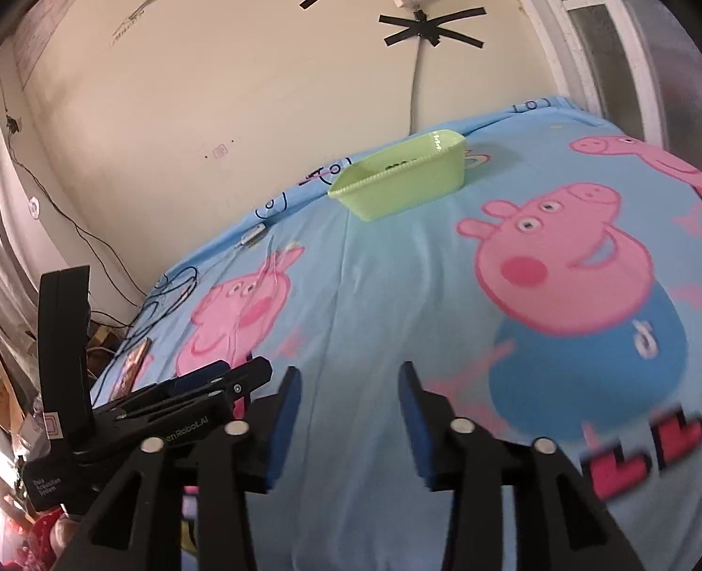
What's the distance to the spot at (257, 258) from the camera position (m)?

0.446

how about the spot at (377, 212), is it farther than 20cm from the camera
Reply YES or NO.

YES

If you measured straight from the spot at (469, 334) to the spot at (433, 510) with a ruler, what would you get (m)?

0.098

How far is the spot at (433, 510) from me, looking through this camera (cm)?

9.3

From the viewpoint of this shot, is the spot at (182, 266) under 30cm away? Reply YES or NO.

NO

